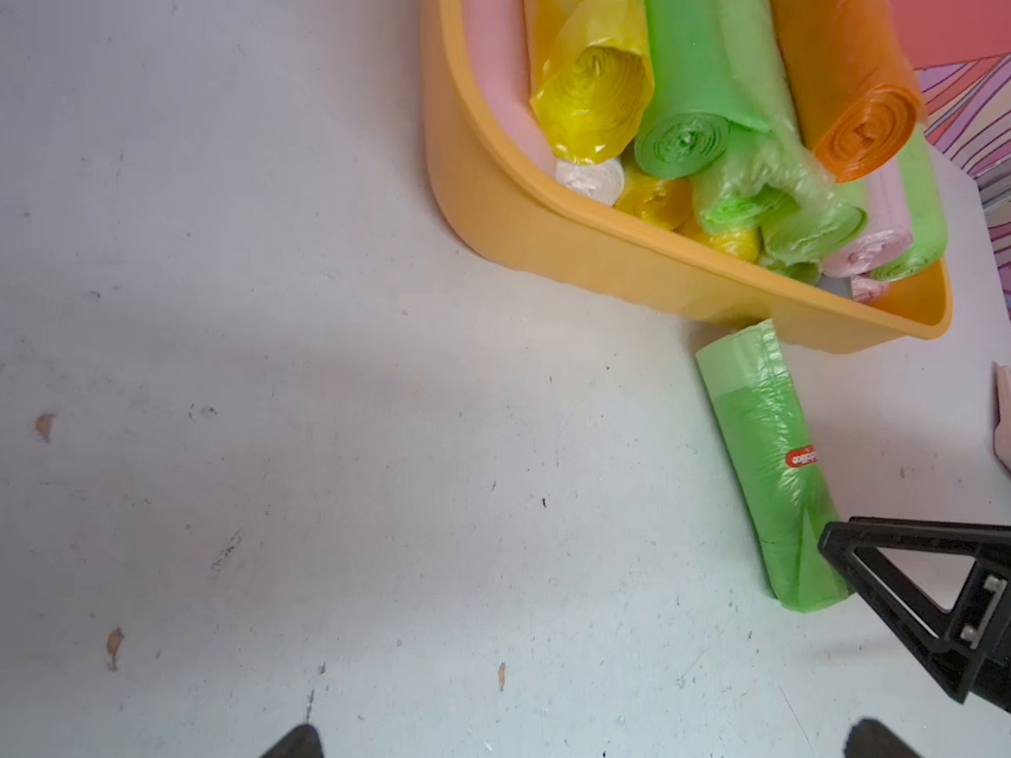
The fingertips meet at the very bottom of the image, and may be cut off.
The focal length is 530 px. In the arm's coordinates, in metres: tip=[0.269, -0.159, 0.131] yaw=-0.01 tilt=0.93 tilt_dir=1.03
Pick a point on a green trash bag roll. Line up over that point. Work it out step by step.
Green trash bag roll: at (751, 392)
Going straight down, the gripper lands at: (396, 696)
Gap right in the image ≈ 0.162 m
Gap up in the image ≈ 0.133 m
Image right, in the arm's axes = (cos(yaw), sin(yaw)) = (cos(-0.01), sin(-0.01)) = (1.000, -0.010)
Image up, in the arm's axes = (-sin(yaw), cos(yaw)) = (0.010, 1.000)
Move = gap right × image right + gap up × image up = 0.162 × (1.000, -0.010) + 0.133 × (0.010, 1.000) = (0.163, 0.131) m
Goal = tip + move = (0.269, -0.159) + (0.163, 0.131) = (0.432, -0.028) m
Length of the move = √(0.163² + 0.131²) = 0.209 m
Lined up already (within 0.02 m)? 0.209 ≥ 0.02, so no
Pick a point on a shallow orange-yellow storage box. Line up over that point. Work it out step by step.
Shallow orange-yellow storage box: at (526, 222)
Going straight down, the gripper lands at: (396, 696)
Gap right in the image ≈ 0.017 m
Gap up in the image ≈ 0.158 m
Image right, in the arm's axes = (cos(yaw), sin(yaw)) = (cos(-0.01), sin(-0.01)) = (1.000, -0.010)
Image up, in the arm's axes = (-sin(yaw), cos(yaw)) = (0.010, 1.000)
Move = gap right × image right + gap up × image up = 0.017 × (1.000, -0.010) + 0.158 × (0.010, 1.000) = (0.019, 0.158) m
Goal = tip + move = (0.269, -0.159) + (0.019, 0.158) = (0.288, -0.001) m
Length of the move = √(0.019² + 0.158²) = 0.159 m
Lined up already (within 0.02 m)? 0.159 ≥ 0.02, so no
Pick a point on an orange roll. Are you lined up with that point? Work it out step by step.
Orange roll: at (851, 75)
Going straight down, the gripper lands at: (396, 696)
Gap right in the image ≈ 0.125 m
Gap up in the image ≈ 0.222 m
Image right, in the arm's axes = (cos(yaw), sin(yaw)) = (cos(-0.01), sin(-0.01)) = (1.000, -0.010)
Image up, in the arm's axes = (-sin(yaw), cos(yaw)) = (0.010, 1.000)
Move = gap right × image right + gap up × image up = 0.125 × (1.000, -0.010) + 0.222 × (0.010, 1.000) = (0.127, 0.221) m
Goal = tip + move = (0.269, -0.159) + (0.127, 0.221) = (0.396, 0.062) m
Length of the move = √(0.127² + 0.221²) = 0.255 m
Lined up (within 0.02 m)? 0.255 ≥ 0.02, so no
